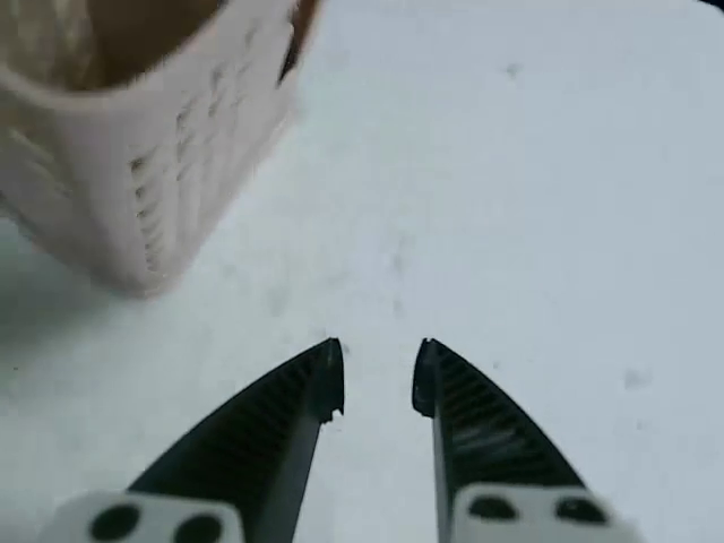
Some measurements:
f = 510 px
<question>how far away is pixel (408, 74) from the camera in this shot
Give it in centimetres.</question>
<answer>31.8</answer>
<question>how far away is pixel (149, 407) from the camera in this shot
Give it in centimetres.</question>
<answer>22.6</answer>
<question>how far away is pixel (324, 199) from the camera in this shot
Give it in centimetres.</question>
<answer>27.7</answer>
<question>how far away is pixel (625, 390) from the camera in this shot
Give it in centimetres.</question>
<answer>31.4</answer>
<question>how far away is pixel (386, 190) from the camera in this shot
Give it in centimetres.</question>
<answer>29.3</answer>
